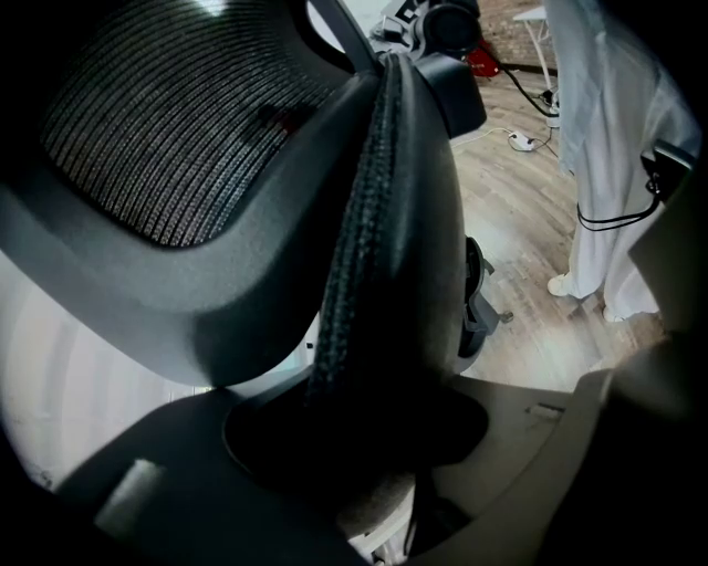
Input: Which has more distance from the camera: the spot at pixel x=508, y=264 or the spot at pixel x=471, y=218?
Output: The spot at pixel x=471, y=218.
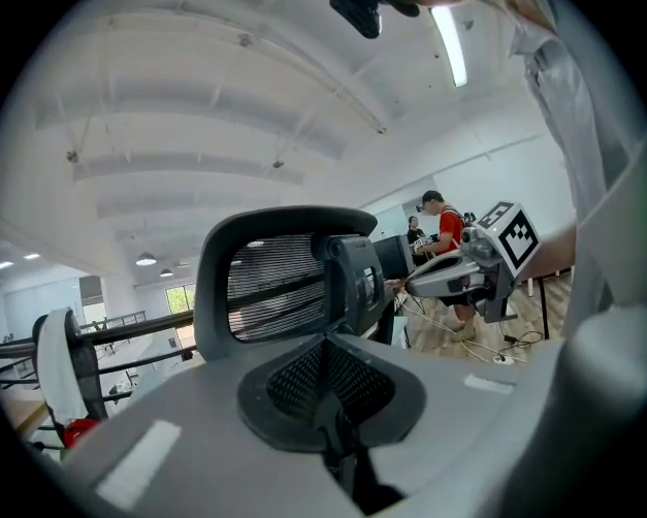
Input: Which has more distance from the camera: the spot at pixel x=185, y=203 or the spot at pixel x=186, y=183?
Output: The spot at pixel x=185, y=203.
